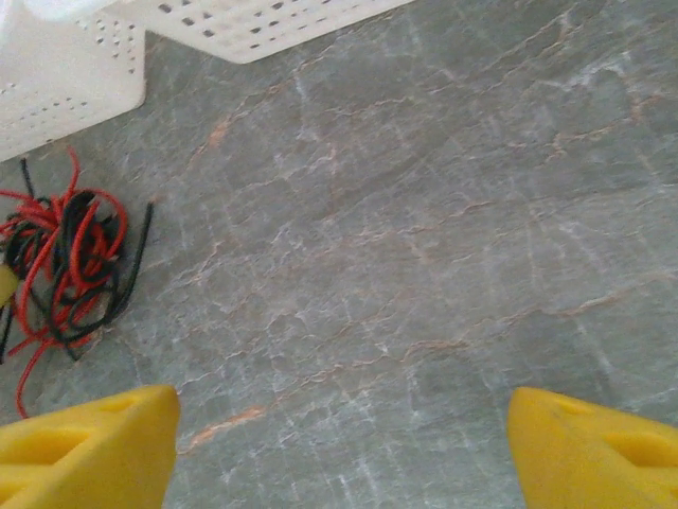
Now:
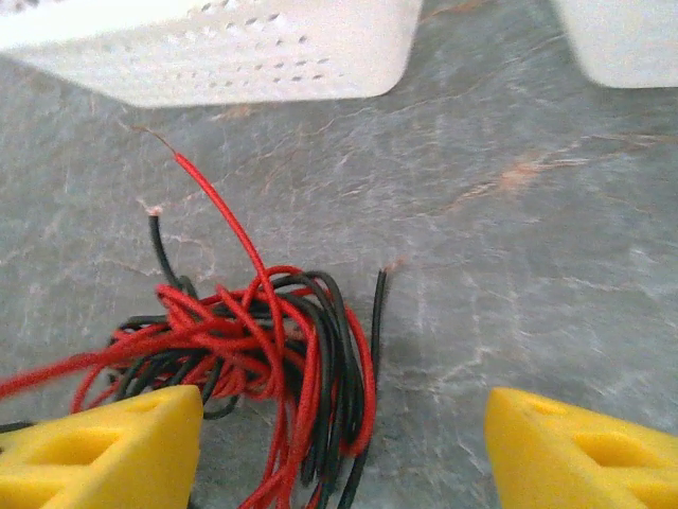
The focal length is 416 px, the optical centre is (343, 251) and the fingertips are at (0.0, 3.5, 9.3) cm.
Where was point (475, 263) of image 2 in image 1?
[204, 196]
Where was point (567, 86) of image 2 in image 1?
[233, 68]
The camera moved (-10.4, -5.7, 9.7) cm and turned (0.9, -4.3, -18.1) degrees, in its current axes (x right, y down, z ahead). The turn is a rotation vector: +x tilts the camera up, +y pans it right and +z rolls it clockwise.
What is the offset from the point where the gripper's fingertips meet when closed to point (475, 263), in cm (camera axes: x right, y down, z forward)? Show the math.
Same point in image 1: (204, 196)
Lens distortion: small
With the camera's turn undone = (204, 196) rotated by (-0.9, 4.3, 18.1) degrees = (260, 169)
Shift in x = 260 − 475 = -215 px
Pixels from centre = 260 − 343 = -83 px
Depth = (focal length × move right − pixels from centre × move ahead) ÷ shift = (416 × (-10.4) − (-83) × 9.7) ÷ (-215) = (-4326.4 − (-805.1)) ÷ (-215) = -3521.3 ÷ (-215) = 16.4 cm
Right of the camera = (x − centre x) × depth ÷ focal length = (475 − 343) × 16.4 ÷ 416 = 5.2 cm
Down from the camera = (y − centre y) × depth ÷ focal length = (263 − 251) × 16.4 ÷ 416 = 0.5 cm
Offset = (right, down, depth) − fingertips = (5.2, 0.5, 16.4) − (0.0, 3.5, 9.3) = (5.2, -3.0, 7.1) cm
If I closed now, would that point be between the fingertips? no
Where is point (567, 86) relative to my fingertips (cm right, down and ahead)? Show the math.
Same point in image 1: (233, 68)
Lens distortion: small
With the camera's turn undone = (233, 68) rotated by (-0.9, 4.3, 18.1) degrees = (326, 58)
Shift in x = 326 − 567 = -241 px
Pixels from centre = 326 − 343 = -17 px
Depth = (focal length × move right − pixels from centre × move ahead) ÷ shift = (416 × (-10.4) − (-17) × 9.7) ÷ (-241) = (-4326.4 − (-164.9)) ÷ (-241) = -4161.5 ÷ (-241) = 17.3 cm
Right of the camera = (x − centre x) × depth ÷ focal length = (567 − 343) × 17.3 ÷ 416 = 9.3 cm
Down from the camera = (y − centre y) × depth ÷ focal length = (86 − 251) × 17.3 ÷ 416 = -6.9 cm
Offset = (right, down, depth) − fingertips = (9.3, -6.9, 17.3) − (0.0, 3.5, 9.3) = (9.3, -10.4, 8.0) cm
If I closed now, would that point be between the fingertips? no
